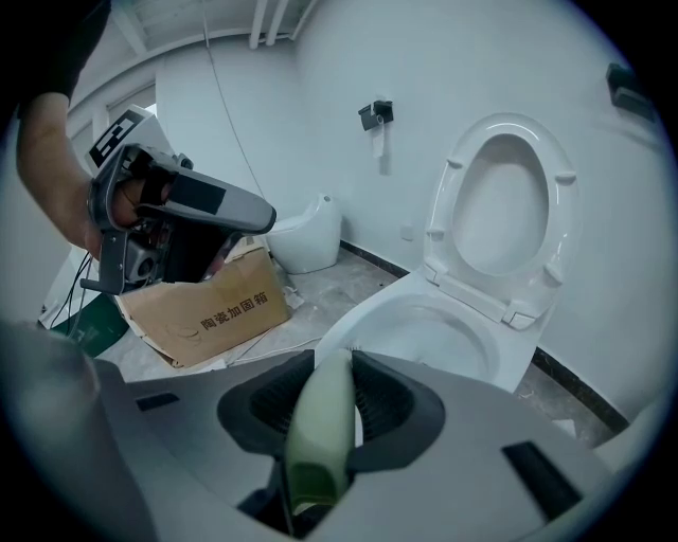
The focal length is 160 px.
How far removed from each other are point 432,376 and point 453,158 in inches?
18.73

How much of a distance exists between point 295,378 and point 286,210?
1.87 metres

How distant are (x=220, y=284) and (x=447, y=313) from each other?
86.6 cm

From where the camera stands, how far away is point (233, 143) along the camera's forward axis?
1.18 meters

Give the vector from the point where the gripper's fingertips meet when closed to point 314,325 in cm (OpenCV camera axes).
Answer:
(-11.3, 24.2, 77.0)

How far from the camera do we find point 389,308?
1.287ft

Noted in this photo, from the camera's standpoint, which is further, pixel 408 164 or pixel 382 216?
pixel 382 216

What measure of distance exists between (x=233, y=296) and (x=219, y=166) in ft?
4.76

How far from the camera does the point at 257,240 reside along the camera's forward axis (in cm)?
83.9

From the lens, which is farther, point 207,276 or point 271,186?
point 271,186

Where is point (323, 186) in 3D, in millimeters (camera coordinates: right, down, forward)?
(-128, -945, 1620)

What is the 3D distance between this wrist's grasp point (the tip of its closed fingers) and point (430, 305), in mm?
390

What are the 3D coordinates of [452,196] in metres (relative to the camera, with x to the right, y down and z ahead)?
(0.284, -0.187, 0.315)

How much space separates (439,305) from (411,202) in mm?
674

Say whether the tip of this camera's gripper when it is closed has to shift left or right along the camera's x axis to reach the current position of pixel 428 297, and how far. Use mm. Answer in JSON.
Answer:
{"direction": "right", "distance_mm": 254}

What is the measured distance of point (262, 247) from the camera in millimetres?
709

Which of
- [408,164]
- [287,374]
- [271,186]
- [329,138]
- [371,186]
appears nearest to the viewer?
[287,374]

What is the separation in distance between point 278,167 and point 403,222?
1418 mm

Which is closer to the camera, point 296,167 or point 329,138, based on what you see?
point 329,138

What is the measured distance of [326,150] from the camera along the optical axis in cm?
130.4

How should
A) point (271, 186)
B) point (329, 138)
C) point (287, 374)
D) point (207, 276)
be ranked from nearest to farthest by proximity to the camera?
point (287, 374), point (207, 276), point (329, 138), point (271, 186)

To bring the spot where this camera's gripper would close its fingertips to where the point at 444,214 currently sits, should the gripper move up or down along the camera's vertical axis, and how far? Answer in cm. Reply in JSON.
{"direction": "up", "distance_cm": 20.2}

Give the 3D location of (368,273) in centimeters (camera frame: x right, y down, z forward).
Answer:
(26.1, 0.2, 126.1)

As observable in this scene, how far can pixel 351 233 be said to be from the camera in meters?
1.53

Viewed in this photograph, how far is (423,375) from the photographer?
0.217ft

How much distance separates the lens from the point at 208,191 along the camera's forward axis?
0.08 meters

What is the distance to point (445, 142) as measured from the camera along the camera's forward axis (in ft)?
1.66
